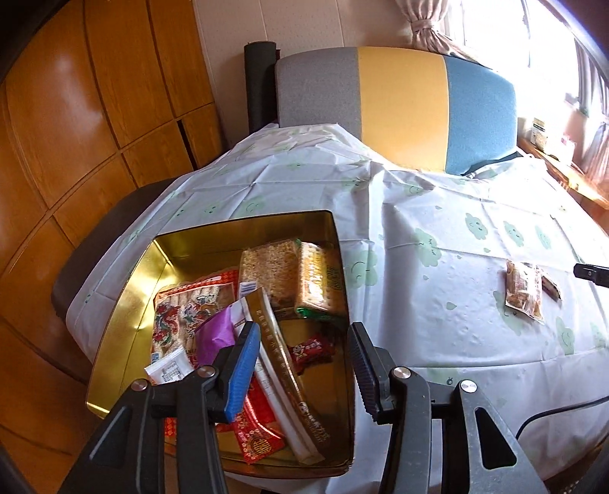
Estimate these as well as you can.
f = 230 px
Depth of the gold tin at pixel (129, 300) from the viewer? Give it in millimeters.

Looks like 254 millimeters.

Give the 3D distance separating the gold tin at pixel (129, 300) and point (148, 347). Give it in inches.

Just about 2.8 inches.

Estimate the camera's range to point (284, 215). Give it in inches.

About 11.6 inches.

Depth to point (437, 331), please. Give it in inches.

It's 8.1 inches away.

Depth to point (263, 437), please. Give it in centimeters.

Around 14.8 centimeters.

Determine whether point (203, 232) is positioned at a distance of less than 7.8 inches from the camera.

Nope

